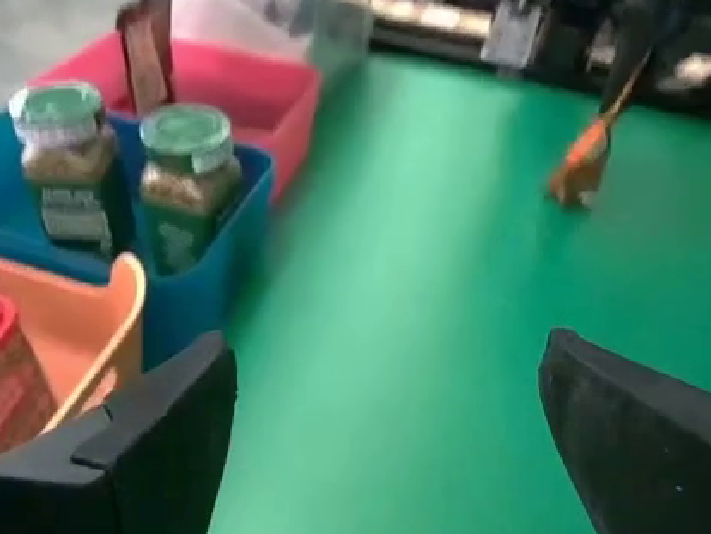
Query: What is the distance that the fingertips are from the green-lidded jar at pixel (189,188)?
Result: 20.0 centimetres
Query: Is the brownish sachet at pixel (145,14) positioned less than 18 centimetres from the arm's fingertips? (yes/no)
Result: No
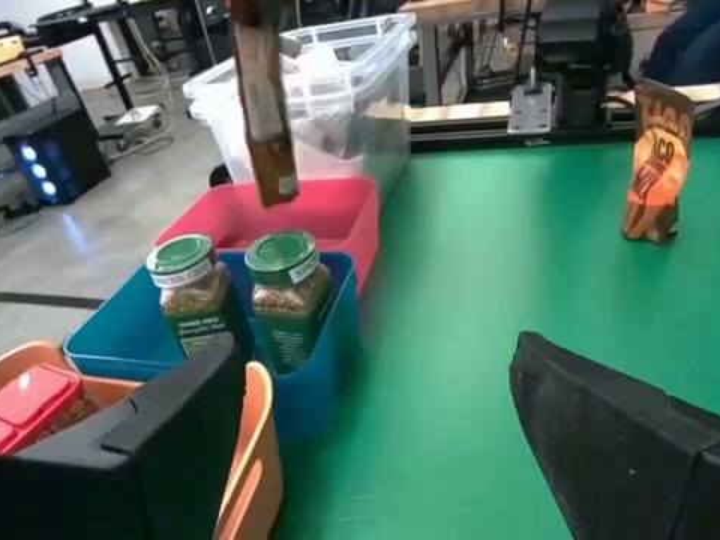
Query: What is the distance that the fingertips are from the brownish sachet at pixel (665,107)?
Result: 38.1 centimetres
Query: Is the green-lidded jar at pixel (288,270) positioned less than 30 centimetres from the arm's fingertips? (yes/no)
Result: Yes
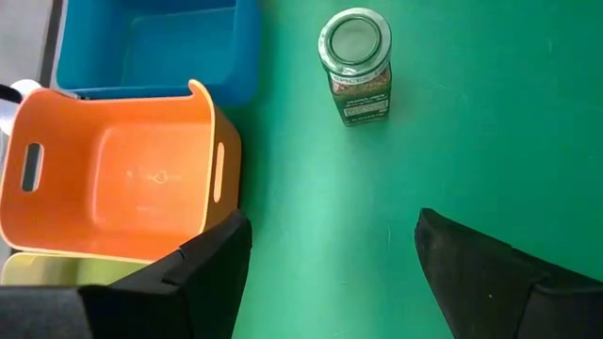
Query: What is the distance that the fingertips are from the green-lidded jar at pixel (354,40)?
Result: 12.5 centimetres
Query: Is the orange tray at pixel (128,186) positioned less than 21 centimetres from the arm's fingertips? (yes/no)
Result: No
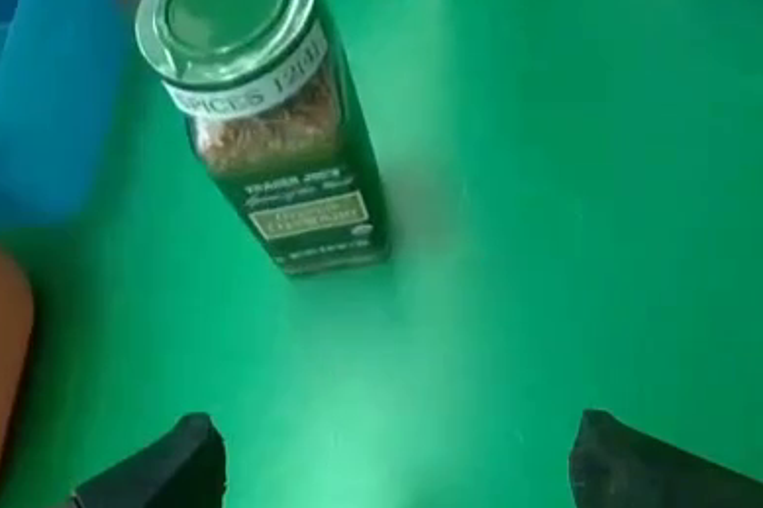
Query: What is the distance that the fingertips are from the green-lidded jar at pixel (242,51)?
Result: 9.3 centimetres
